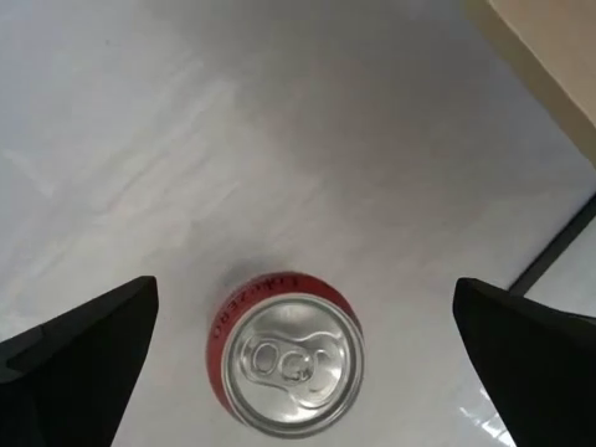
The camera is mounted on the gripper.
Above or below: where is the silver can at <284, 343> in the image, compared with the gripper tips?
The silver can at <284, 343> appears below the gripper tips in the image.

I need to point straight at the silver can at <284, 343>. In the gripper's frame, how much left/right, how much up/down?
Move 0.001 meters to the right and 0.035 meters down.

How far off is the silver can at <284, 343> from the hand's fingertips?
Something like 0.045 meters.

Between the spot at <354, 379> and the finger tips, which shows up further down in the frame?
The spot at <354, 379> is further down in the frame.

